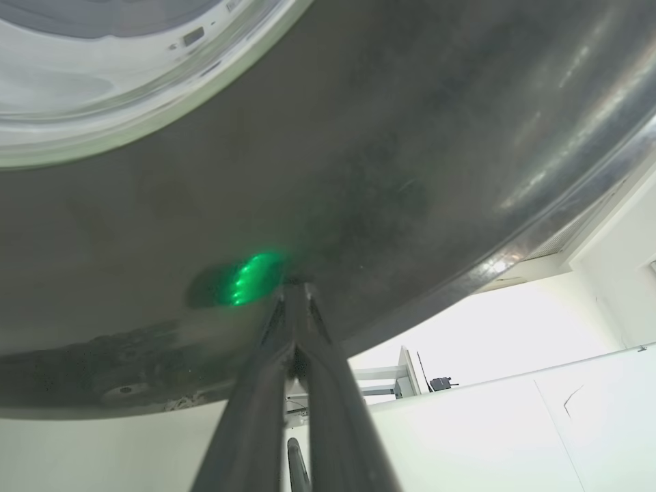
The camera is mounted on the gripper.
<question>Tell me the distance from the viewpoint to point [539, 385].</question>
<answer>~96.5 cm</answer>
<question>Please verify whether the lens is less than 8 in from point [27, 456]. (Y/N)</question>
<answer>N</answer>
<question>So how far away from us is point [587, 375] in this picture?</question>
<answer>~96.6 cm</answer>
